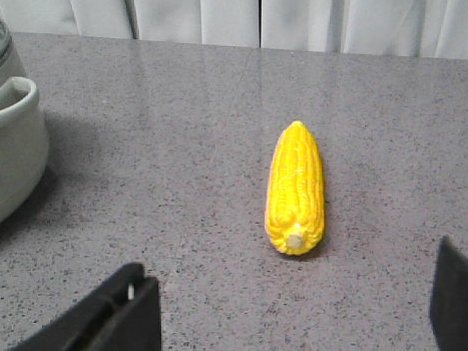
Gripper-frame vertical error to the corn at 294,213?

down: 10.4 centimeters

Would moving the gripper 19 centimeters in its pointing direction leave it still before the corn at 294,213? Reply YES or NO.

YES

